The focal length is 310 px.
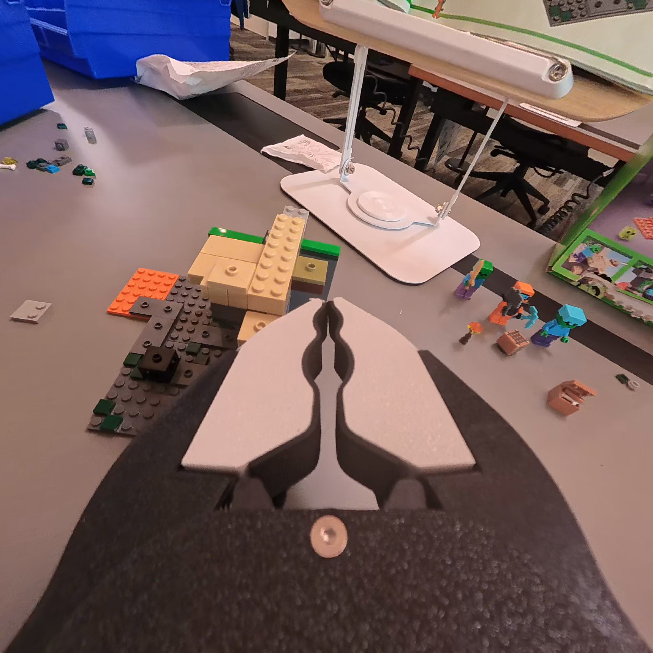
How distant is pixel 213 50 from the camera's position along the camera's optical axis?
0.561 metres

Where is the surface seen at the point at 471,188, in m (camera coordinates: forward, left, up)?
(2.234, -1.073, 1.017)

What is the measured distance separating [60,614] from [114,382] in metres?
0.166

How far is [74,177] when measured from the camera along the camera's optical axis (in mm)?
313

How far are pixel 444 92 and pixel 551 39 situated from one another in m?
1.450

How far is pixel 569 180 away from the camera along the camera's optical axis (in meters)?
2.795

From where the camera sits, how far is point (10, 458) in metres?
0.157

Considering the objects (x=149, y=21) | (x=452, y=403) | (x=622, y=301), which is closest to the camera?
(x=452, y=403)

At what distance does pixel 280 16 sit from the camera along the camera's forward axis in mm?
1657

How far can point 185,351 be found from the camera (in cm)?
20.6

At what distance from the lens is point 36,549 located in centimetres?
13.8

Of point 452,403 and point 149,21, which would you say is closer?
point 452,403

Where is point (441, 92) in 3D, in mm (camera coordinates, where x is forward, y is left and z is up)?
(1340, -511, 1041)

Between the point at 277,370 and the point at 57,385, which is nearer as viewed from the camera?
the point at 277,370

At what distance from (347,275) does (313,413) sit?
0.761ft

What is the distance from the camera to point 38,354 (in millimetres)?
193

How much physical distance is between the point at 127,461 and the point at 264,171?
1.333 ft

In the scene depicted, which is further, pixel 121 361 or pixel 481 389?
pixel 481 389

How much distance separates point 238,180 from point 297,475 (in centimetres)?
37.9

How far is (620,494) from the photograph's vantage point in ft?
0.672

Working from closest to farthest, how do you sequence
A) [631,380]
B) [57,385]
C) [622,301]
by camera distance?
[57,385] → [631,380] → [622,301]

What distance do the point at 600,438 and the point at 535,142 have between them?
1569 mm

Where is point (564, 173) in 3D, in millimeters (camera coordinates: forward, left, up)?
(2873, -2268, 1461)
